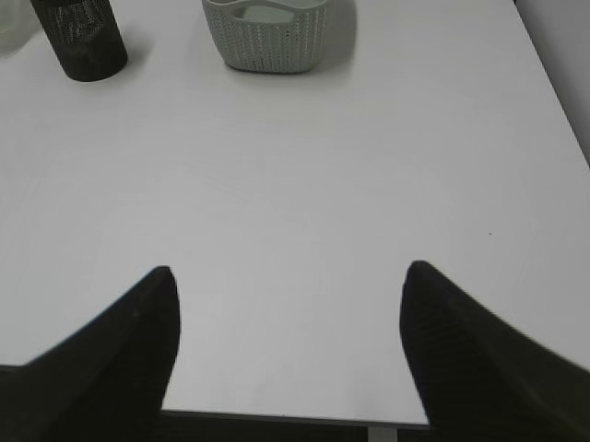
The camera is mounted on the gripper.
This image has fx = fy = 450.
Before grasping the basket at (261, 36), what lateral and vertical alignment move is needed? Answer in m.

left: 0.025 metres, up: 0.035 metres

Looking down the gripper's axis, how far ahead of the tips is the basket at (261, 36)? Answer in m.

0.424 metres

